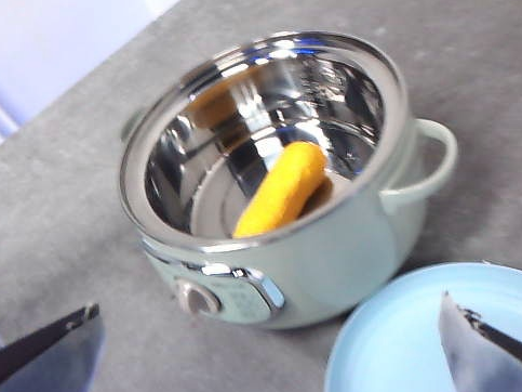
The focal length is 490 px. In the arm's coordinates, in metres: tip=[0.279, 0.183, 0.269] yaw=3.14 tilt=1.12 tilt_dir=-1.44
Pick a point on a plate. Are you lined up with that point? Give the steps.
Plate: pixel (440, 388)
Where the gripper would land if lowered vertically: below the image
Error right in the image ≈ 0.058 m
Error up in the image ≈ 0.076 m
Image right, in the arm's axes = (cos(yaw), sin(yaw)) = (cos(3.14), sin(3.14)) = (-1.000, 0.002)
Image up, in the arm's axes = (-sin(yaw), cos(yaw)) = (-0.002, -1.000)
Move = error right × image right + error up × image up = 0.058 × (-1.000, 0.002) + 0.076 × (-0.002, -1.000) = (-0.058, -0.076) m
New position = tip + move = (0.279, 0.183) + (-0.058, -0.076) = (0.221, 0.107) m
Distance to move = √((-0.058)² + (-0.076)²) = 0.096 m
Lined up (within 0.02 m)? 0.096 ≥ 0.02, so no
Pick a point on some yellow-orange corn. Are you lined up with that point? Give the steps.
Yellow-orange corn: pixel (283, 191)
Where the gripper would land if lowered vertically: below the image
Error right in the image ≈ -0.035 m
Error up in the image ≈ 0.218 m
Image right, in the arm's axes = (cos(yaw), sin(yaw)) = (cos(3.14), sin(3.14)) = (-1.000, 0.002)
Image up, in the arm's axes = (-sin(yaw), cos(yaw)) = (-0.002, -1.000)
Move = error right × image right + error up × image up = -0.035 × (-1.000, 0.002) + 0.218 × (-0.002, -1.000) = (0.035, -0.218) m
New position = tip + move = (0.279, 0.183) + (0.035, -0.218) = (0.314, -0.035) m
Distance to move = √(0.035² + (-0.218)²) = 0.221 m
Lined up (within 0.02 m)? 0.221 ≥ 0.02, so no
